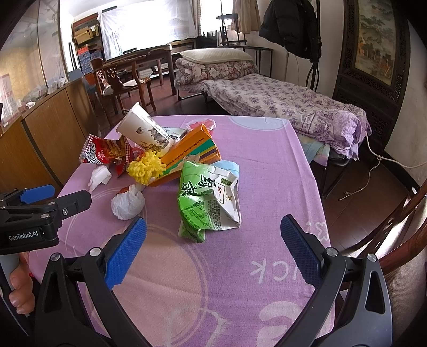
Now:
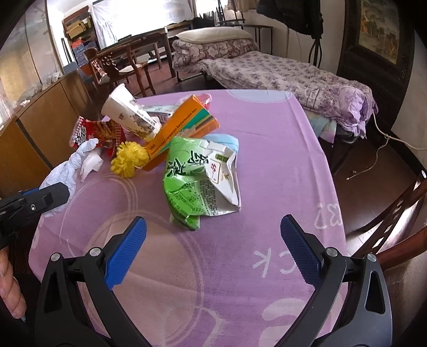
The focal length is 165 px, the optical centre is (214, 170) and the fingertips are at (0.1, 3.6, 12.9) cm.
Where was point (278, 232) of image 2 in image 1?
[271, 245]
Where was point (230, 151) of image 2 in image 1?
[234, 177]
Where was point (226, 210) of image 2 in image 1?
[228, 226]
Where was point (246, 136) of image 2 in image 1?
[246, 162]
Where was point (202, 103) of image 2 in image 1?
[208, 131]
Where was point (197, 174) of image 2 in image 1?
[206, 195]
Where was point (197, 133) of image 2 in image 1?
[204, 159]
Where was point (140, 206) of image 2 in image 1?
[149, 220]
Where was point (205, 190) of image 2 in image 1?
[212, 209]
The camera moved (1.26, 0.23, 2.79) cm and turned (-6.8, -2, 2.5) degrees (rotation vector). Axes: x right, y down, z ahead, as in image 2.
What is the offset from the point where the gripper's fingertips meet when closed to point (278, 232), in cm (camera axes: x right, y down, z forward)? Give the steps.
In image 1: (271, 245)
Lens distortion: too large to triangulate
Estimated depth ≈ 14.3 cm
Right of the camera ≈ 6.2 cm
Down from the camera ≈ 6.0 cm
Offset = (right, down, depth) - fingertips = (6.2, 6.0, 14.3) - (0.1, 3.6, 12.9) = (6.1, 2.4, 1.4) cm
If I closed now, would that point be between the fingertips? no
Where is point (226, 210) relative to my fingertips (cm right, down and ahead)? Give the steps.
In image 1: (228, 226)
Lens distortion: small
With the camera's turn undone = (228, 226) rotated by (6.8, 2, -2.5) degrees = (235, 204)
Parallax in x = 235 - 226 = 9 px, too small to triangulate
Estimated depth ≈ 15.2 cm
Right of the camera = (x - centre x) · depth / focal length = (226 - 214) · 15.2 / 165 = 1.1 cm
Down from the camera = (y - centre y) · depth / focal length = (210 - 170) · 15.2 / 165 = 3.7 cm
Offset = (right, down, depth) - fingertips = (1.1, 3.7, 15.2) - (0.1, 3.6, 12.9) = (1.0, 0.1, 2.3) cm
If I closed now, would that point be between the fingertips? no
